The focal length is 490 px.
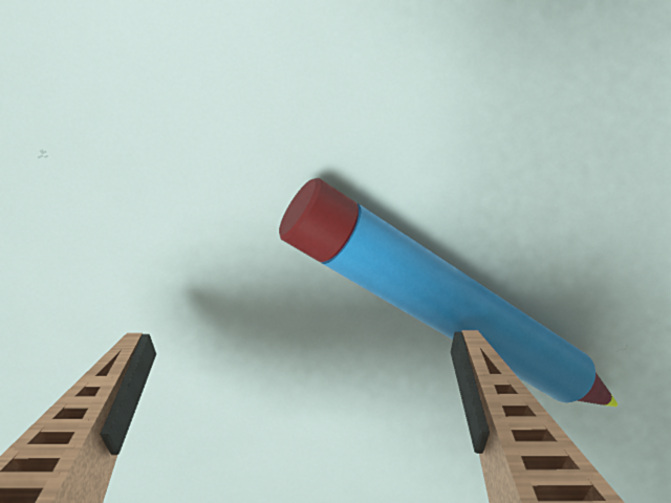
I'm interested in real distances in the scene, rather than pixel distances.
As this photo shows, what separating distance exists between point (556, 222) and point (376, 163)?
5.6 centimetres

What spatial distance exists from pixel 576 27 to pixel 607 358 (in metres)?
0.118

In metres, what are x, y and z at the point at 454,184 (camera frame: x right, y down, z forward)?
(0.032, -0.018, 0.132)

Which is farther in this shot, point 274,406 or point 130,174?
point 274,406

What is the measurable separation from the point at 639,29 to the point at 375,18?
0.194ft

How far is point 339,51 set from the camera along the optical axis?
0.366ft

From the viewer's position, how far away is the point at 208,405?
0.616 ft

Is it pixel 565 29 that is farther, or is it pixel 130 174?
pixel 130 174

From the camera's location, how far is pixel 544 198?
0.441 feet

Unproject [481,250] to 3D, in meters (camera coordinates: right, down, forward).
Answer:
(0.044, 0.000, 0.145)

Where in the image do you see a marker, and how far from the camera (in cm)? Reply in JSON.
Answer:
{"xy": [434, 290], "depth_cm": 13.1}

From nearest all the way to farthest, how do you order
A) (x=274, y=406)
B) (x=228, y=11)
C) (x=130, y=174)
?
(x=228, y=11)
(x=130, y=174)
(x=274, y=406)

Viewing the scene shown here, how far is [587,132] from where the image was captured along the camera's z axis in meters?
0.123

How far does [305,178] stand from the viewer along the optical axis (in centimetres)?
13.0

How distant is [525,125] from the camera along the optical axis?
122 millimetres

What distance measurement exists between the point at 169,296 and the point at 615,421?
0.179 m

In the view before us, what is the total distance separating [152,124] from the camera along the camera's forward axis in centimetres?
12.1

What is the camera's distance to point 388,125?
12.2cm
